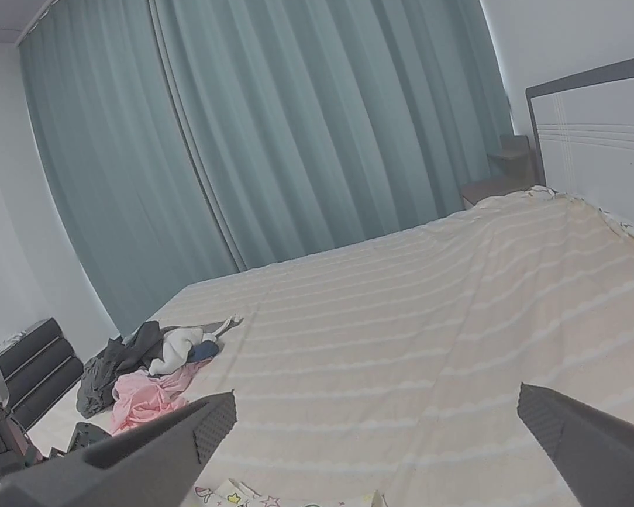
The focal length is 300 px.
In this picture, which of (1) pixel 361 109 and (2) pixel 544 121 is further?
(1) pixel 361 109

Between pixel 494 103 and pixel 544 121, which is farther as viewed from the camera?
pixel 494 103

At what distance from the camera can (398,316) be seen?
0.72 meters

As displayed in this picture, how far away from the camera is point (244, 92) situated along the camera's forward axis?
5.076 feet

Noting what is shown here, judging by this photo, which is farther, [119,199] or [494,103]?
[119,199]

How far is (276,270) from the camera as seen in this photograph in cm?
144.4

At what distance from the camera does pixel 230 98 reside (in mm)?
1569

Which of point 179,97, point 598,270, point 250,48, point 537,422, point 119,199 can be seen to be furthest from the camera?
point 119,199

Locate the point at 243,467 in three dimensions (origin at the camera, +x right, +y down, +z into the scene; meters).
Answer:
(-0.140, 0.368, 0.465)

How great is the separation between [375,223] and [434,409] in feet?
4.25

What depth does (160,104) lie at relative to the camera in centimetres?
166.3

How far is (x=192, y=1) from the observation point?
1.41 meters

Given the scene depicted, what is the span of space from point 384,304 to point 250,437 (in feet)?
1.51

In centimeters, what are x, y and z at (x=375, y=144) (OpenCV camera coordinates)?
(28.8, -56.1, 147.5)

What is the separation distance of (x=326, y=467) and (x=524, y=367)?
34.4cm

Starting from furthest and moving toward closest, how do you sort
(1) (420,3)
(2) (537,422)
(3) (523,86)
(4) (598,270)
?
(1) (420,3) > (3) (523,86) > (4) (598,270) > (2) (537,422)

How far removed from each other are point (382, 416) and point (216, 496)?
30.6 centimetres

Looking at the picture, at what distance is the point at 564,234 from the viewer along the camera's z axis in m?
0.54

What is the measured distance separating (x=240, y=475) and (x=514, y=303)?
0.59 metres

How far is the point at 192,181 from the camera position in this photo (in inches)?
70.71

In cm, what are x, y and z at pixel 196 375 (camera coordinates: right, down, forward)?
(-34.6, 33.9, 81.3)

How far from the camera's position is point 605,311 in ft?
1.06

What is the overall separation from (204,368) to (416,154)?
1334mm
